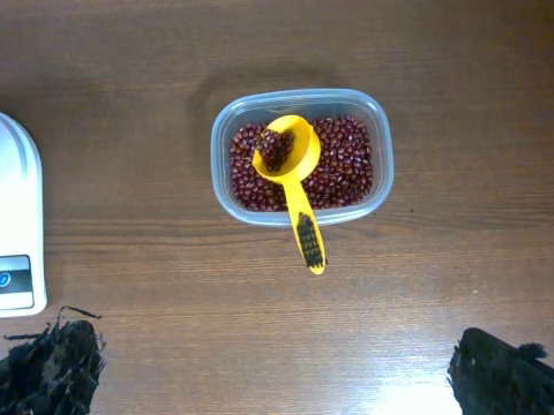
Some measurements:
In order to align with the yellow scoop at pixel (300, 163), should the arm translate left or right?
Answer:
right
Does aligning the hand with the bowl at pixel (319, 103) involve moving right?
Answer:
yes
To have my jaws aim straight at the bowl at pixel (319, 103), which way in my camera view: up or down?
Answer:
up
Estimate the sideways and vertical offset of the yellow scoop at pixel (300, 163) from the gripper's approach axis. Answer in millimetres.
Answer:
right: 16 mm / down: 31 mm
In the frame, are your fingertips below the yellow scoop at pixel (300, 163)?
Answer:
yes
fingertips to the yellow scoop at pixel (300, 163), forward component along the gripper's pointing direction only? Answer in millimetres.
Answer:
about 245 mm
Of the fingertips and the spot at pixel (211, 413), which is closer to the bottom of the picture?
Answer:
the spot at pixel (211, 413)
